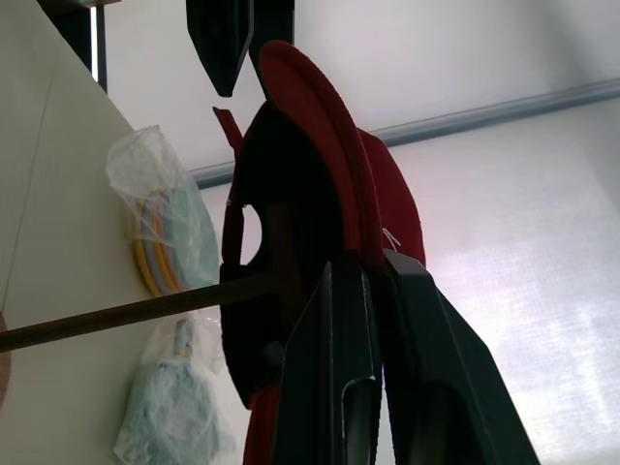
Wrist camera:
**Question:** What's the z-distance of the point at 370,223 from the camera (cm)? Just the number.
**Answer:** 9

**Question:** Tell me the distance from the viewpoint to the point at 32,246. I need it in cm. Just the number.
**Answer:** 36

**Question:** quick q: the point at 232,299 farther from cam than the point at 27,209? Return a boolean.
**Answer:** false

